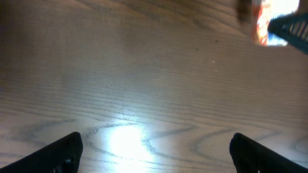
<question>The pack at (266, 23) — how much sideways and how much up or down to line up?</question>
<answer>You'd go 15.0 cm right and 5.8 cm up.</answer>
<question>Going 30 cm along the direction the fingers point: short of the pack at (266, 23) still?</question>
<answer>Nope</answer>
